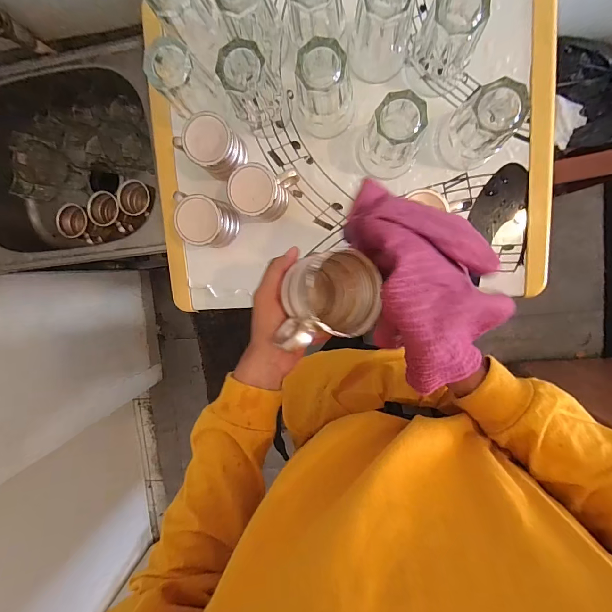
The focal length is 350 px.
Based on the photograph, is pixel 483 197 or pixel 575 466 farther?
pixel 483 197

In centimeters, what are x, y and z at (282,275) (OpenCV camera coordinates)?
(-2.2, -3.0, 33.4)

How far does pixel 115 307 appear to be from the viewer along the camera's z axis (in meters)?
1.194

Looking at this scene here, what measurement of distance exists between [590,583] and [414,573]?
3.74 inches

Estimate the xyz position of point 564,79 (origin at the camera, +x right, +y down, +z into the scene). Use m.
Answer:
(0.629, -0.551, 0.851)

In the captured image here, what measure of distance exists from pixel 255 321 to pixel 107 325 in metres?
1.025

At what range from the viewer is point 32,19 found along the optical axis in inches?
23.43

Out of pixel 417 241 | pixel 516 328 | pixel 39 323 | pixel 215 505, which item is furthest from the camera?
pixel 516 328

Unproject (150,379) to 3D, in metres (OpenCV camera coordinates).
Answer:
(-0.646, 0.306, 1.447)

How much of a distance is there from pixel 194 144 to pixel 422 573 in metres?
0.530

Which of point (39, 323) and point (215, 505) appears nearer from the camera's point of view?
point (215, 505)

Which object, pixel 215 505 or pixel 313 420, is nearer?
pixel 215 505

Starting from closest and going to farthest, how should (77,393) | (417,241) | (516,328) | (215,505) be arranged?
(417,241)
(215,505)
(77,393)
(516,328)

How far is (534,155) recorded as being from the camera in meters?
0.524

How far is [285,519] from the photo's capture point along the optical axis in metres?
0.251

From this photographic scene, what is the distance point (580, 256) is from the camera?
4.393 ft

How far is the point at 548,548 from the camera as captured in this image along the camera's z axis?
0.215m

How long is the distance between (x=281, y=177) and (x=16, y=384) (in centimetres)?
85.4

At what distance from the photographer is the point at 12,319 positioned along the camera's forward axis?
0.841 m

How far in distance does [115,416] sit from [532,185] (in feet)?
5.494

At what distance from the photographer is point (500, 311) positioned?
325mm

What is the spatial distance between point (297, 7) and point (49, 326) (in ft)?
3.111

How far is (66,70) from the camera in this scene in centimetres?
69.0
